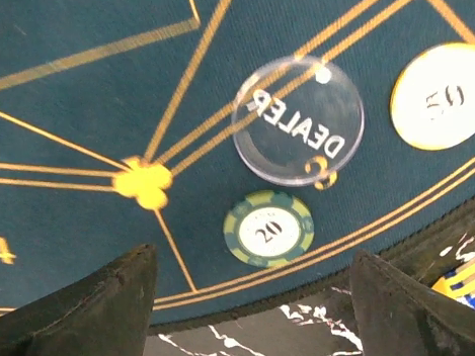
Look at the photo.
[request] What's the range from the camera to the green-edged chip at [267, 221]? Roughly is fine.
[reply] The camera is 0.19 metres from the green-edged chip at [267, 221].
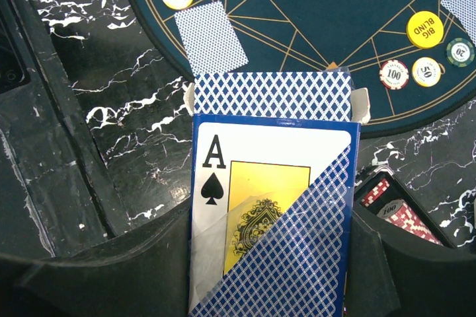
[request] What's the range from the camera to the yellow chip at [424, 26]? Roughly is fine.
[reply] The camera is 0.38 metres from the yellow chip at [424, 26].
